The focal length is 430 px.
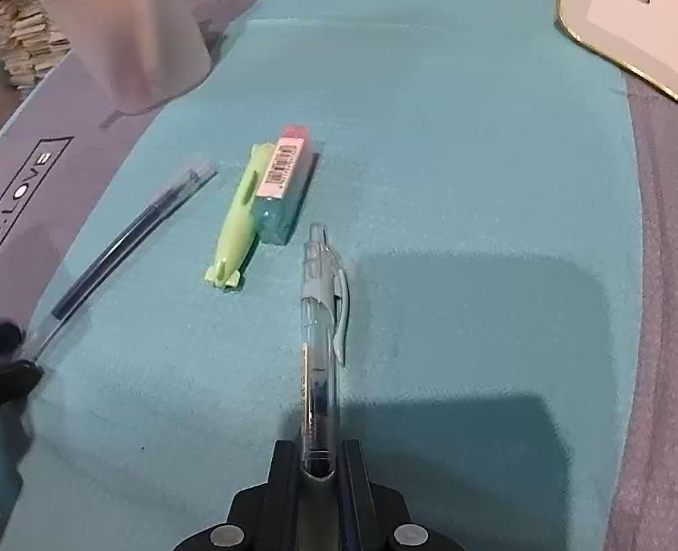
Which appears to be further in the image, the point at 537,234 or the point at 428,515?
the point at 537,234

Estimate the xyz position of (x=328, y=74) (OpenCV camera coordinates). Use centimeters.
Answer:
(-0.4, -11.1, 21.6)

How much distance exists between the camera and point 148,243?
17.7 cm

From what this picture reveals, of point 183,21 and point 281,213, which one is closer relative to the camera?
point 281,213

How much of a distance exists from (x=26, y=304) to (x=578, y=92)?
308 millimetres

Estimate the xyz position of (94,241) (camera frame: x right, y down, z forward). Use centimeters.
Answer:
(-11.7, -2.0, 18.3)

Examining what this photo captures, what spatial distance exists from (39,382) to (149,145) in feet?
0.441

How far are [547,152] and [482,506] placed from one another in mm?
152

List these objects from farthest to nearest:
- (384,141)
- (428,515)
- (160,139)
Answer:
(160,139), (384,141), (428,515)

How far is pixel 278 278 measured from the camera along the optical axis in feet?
0.525

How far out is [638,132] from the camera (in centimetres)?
17.9

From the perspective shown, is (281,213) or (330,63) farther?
(330,63)

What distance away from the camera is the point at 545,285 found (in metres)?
0.147

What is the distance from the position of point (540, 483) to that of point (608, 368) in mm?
48

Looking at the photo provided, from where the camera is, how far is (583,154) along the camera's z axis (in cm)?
17.4

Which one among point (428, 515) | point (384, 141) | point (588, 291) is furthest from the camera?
point (384, 141)

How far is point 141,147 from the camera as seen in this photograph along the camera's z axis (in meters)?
0.210

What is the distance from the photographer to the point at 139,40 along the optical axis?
186mm

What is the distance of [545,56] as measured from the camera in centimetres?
21.1

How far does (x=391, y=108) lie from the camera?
19.7cm

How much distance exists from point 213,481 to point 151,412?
3.6cm

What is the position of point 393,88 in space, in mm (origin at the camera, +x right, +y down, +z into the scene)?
(28, -97, 204)

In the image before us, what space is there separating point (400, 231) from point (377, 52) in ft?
0.410
